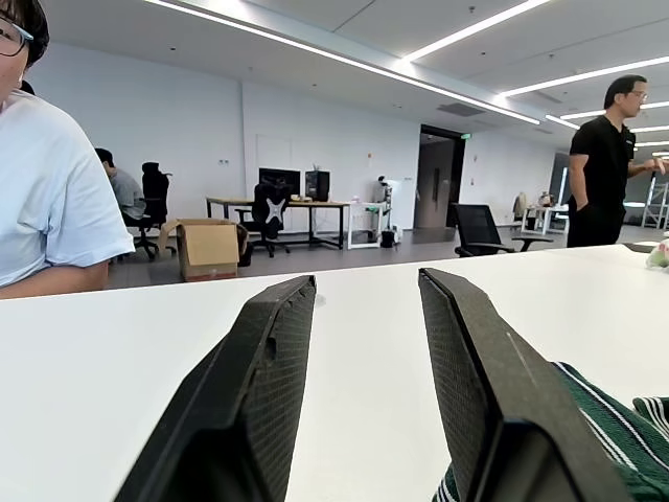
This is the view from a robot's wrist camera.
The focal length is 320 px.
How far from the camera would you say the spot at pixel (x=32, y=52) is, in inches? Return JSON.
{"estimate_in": 25.8}
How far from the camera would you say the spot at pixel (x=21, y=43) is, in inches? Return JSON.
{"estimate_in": 24.1}
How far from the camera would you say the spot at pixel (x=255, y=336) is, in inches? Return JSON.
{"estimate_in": 2.5}
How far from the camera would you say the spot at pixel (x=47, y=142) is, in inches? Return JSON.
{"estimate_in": 23.9}
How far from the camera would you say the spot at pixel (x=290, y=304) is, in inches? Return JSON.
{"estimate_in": 3.0}
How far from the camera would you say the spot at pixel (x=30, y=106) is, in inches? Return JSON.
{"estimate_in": 23.7}
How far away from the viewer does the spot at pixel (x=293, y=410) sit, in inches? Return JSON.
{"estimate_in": 3.0}
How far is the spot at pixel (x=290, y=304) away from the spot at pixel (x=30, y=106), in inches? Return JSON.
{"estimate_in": 34.0}
